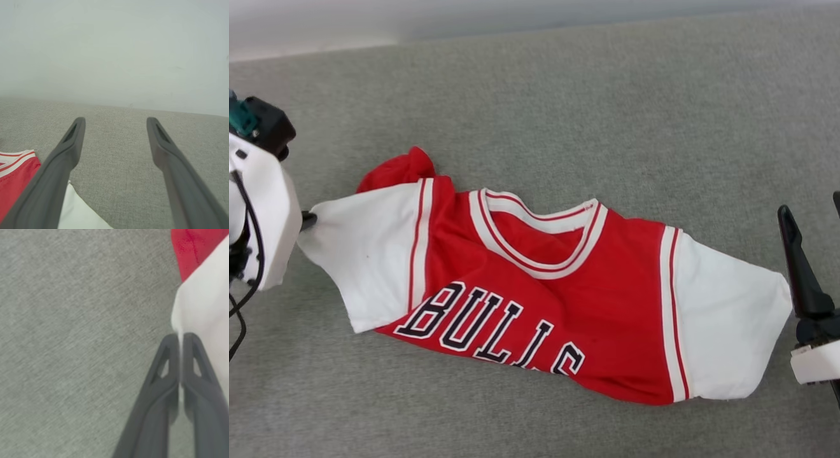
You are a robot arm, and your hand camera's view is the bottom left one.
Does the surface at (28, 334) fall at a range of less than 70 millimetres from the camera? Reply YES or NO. NO
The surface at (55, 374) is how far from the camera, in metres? The depth is 0.179 metres.
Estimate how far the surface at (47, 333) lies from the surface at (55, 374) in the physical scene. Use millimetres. approx 25 millimetres
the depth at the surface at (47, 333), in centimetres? Approximately 17.7 centimetres.
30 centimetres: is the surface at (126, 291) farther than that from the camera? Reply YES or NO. NO
